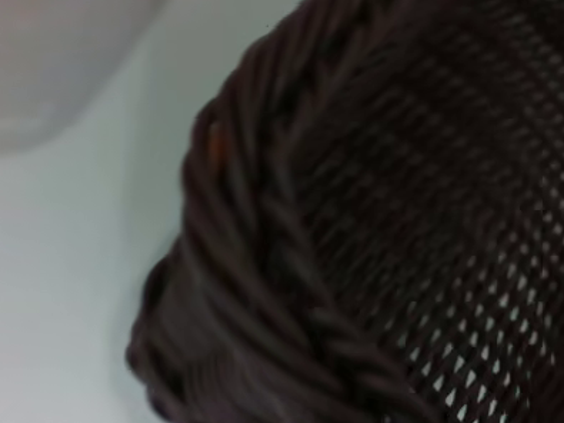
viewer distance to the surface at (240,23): 30 centimetres
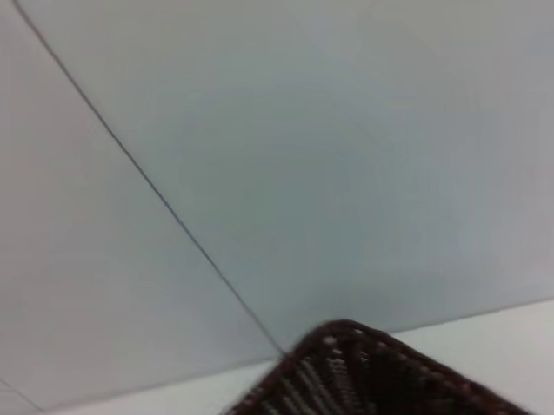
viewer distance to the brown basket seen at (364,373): 45 centimetres
